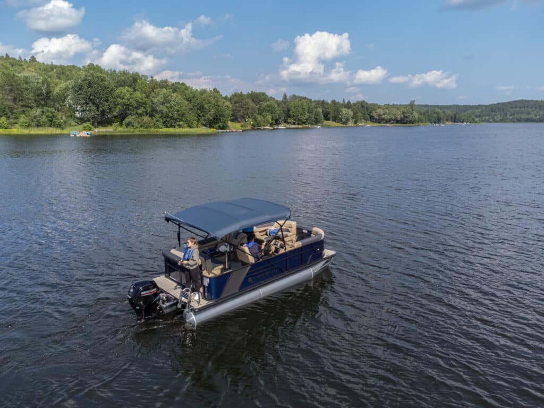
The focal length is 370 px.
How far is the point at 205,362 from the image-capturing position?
1284 centimetres

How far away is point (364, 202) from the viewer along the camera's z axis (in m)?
33.5

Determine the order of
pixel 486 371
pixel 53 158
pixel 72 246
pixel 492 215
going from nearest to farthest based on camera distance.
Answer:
pixel 486 371 < pixel 72 246 < pixel 492 215 < pixel 53 158

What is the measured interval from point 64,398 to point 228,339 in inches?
215

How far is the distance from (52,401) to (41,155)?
206ft

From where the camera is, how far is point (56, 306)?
16.0 metres

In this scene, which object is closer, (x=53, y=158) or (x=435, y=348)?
(x=435, y=348)

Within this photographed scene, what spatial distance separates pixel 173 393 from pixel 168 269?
6.05m

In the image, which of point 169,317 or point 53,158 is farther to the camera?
point 53,158

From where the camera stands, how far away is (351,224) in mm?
27109

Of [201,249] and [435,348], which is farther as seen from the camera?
[201,249]

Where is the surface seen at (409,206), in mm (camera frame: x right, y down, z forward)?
(11794, 250, 31938)

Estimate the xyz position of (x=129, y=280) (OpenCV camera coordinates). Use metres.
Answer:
(-6.97, 3.74, 18.31)

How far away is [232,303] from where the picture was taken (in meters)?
15.5

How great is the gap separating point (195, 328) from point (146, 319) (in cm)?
206

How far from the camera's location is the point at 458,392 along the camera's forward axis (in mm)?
11578

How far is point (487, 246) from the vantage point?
74.9ft

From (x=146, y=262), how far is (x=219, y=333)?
26.1 feet

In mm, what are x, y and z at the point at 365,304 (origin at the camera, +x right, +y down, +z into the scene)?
(4184, 4468, 16656)

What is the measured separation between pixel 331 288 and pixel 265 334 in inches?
194

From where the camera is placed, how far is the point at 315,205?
3250 centimetres

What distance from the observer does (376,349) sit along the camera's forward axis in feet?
44.3

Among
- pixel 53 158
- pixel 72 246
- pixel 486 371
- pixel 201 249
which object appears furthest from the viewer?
pixel 53 158
